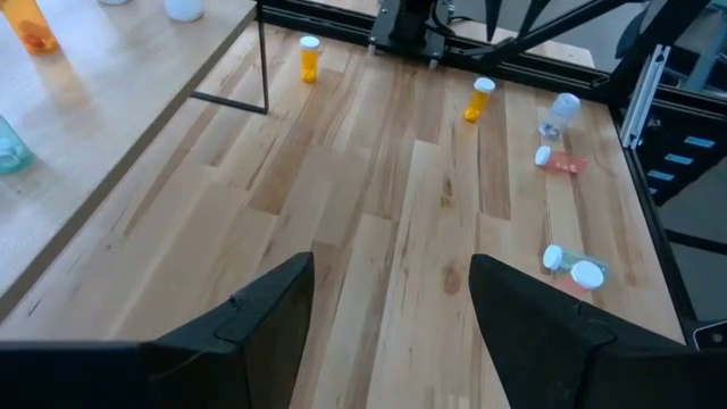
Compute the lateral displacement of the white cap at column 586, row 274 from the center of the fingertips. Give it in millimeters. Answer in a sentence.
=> The side-to-side move that centers the gripper on the white cap at column 586, row 274 is 195mm right.
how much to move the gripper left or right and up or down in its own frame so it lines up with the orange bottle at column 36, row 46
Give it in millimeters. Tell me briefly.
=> Shift 273mm left and 77mm up.
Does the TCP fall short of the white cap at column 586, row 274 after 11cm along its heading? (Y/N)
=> Y
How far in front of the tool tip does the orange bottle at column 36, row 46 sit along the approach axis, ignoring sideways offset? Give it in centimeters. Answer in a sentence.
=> Along the tool axis, the orange bottle at column 36, row 46 sits beyond the tool tip by 21.9cm.
